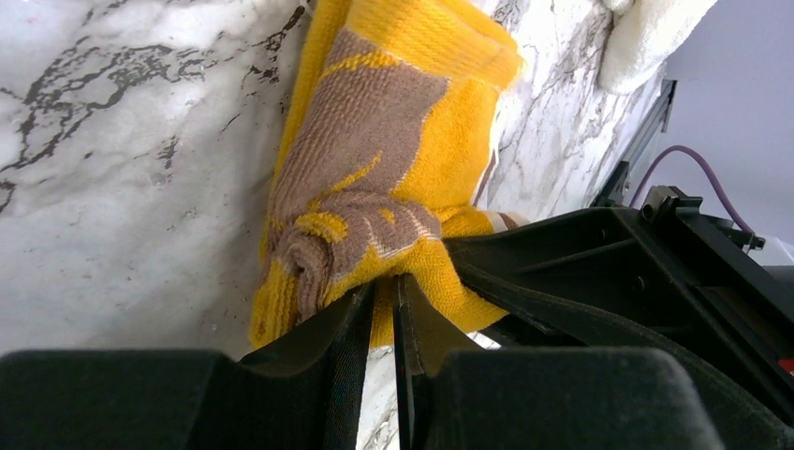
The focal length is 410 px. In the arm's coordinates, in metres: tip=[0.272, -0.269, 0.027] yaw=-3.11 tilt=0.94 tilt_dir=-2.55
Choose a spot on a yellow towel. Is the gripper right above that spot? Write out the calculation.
Yellow towel: at (403, 141)
Going straight down, the gripper lands at: (380, 280)
Offset right in the picture ≈ 0.018 m
Offset up in the picture ≈ 0.048 m
Picture right, in the arm's axes = (cos(yaw), sin(yaw)) = (cos(-3.11), sin(-3.11)) = (-1.000, -0.032)
Picture up, in the arm's axes = (-sin(yaw), cos(yaw)) = (0.032, -1.000)
Move = offset right * picture right + offset up * picture up = 0.018 * (-1.000, -0.032) + 0.048 * (0.032, -1.000) = (-0.016, -0.049) m
Goal = tip + move = (0.272, -0.269) + (-0.016, -0.049) = (0.256, -0.318) m
Length of the move = sqrt((-0.016)^2 + (-0.049)^2) = 0.052 m
Lined up (within 0.02 m)? 0.052 >= 0.02, so no
